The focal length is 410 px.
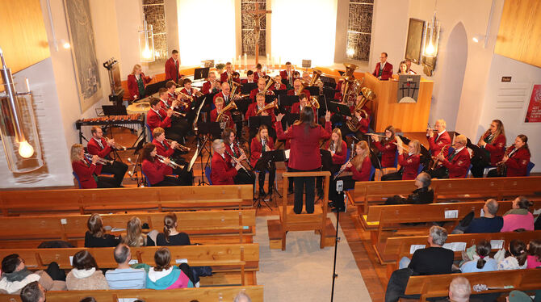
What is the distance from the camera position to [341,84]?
32.8ft

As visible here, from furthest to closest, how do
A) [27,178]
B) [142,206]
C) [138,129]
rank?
[138,129] > [27,178] > [142,206]

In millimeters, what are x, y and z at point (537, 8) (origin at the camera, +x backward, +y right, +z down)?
(-6379, 4196, -2241)

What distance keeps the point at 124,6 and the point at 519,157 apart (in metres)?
10.5

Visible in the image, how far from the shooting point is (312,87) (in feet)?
31.8

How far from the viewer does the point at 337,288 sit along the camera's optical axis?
5227 millimetres

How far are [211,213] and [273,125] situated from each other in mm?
3716

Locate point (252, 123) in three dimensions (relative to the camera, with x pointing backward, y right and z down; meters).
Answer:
(-7.80, -0.35, -0.54)

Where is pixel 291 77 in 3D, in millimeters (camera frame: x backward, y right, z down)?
(-10914, 576, -1987)

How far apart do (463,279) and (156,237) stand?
3.36m

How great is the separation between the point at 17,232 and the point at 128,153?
3.98 meters

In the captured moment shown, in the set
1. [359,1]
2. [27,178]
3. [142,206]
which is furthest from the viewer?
[359,1]

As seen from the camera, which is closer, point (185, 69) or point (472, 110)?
point (472, 110)

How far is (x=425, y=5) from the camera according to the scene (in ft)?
37.0

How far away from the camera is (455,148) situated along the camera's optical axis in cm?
695

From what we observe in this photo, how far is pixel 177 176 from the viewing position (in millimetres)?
7312

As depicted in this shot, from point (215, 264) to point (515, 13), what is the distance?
658cm

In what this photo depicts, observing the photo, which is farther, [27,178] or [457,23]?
[457,23]

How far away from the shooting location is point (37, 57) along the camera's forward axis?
18.3 ft

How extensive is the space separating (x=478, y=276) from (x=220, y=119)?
5.59m

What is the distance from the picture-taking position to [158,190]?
19.1 ft

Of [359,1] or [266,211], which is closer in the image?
[266,211]

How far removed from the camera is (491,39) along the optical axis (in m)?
7.97
